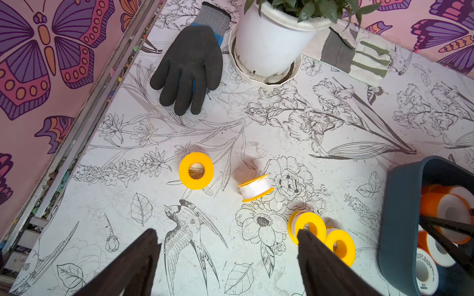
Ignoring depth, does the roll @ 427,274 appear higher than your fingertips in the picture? Nope.
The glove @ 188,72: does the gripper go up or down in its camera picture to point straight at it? Up.
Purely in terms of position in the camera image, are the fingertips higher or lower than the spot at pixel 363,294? Higher.
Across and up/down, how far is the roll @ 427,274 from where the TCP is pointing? Right: 34.9 centimetres / down: 23.6 centimetres.
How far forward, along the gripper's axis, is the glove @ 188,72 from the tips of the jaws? 28.0 centimetres.
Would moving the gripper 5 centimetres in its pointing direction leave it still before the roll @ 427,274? Yep.
